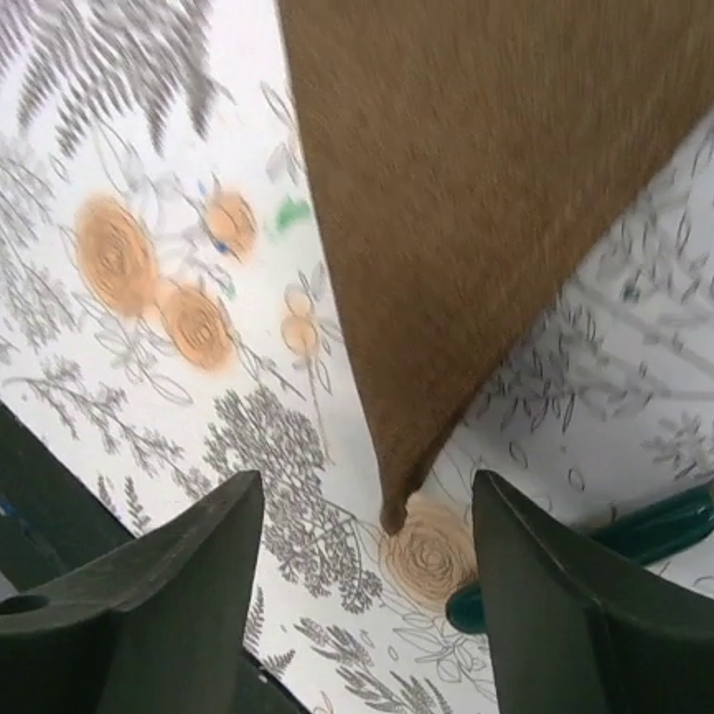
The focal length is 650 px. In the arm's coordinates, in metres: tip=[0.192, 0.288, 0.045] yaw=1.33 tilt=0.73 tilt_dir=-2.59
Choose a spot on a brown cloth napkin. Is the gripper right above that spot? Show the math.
Brown cloth napkin: pixel (482, 132)
Going straight down, the gripper lands at: (430, 436)
Offset right in the image ≈ 0.011 m
Offset up in the image ≈ 0.076 m
Image right, in the arm's axes = (cos(yaw), sin(yaw)) = (cos(1.33), sin(1.33)) = (0.238, 0.971)
Image up, in the arm's axes = (-sin(yaw), cos(yaw)) = (-0.971, 0.238)
Move = offset right × image right + offset up × image up = 0.011 × (0.238, 0.971) + 0.076 × (-0.971, 0.238) = (-0.071, 0.029) m
Goal = tip + move = (0.192, 0.288) + (-0.071, 0.029) = (0.121, 0.317) m
Distance to move = √((-0.071)² + 0.029²) = 0.077 m
Lined up (within 0.02 m)? 0.077 ≥ 0.02, so no
